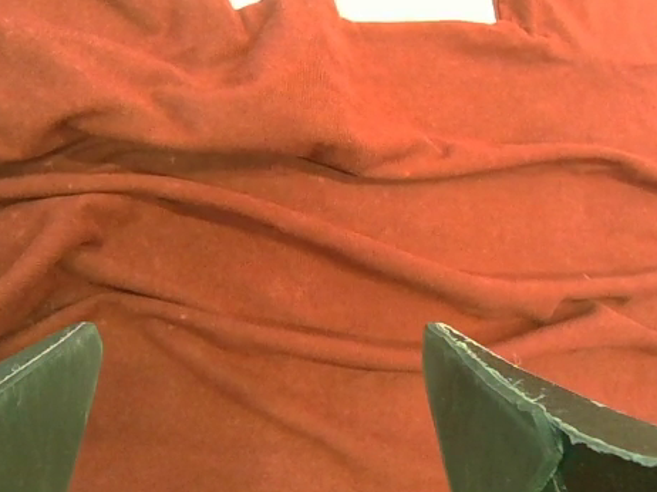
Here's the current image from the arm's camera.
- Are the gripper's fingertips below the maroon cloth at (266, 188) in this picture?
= yes
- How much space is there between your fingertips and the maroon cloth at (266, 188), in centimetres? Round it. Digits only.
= 12
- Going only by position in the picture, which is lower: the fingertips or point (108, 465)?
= point (108, 465)
